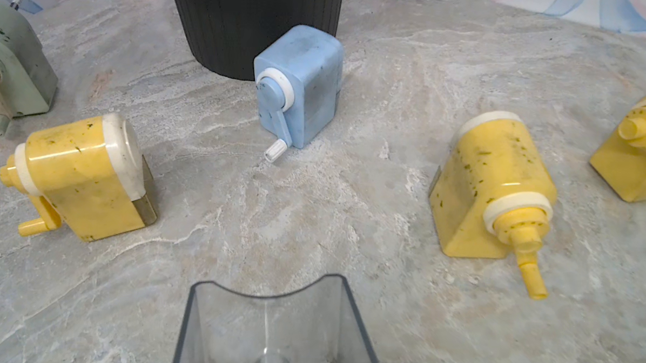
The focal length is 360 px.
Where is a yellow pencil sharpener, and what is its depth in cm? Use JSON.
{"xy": [78, 165], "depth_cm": 23.6}
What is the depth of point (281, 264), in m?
0.273
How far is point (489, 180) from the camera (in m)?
0.219
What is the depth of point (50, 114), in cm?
38.0
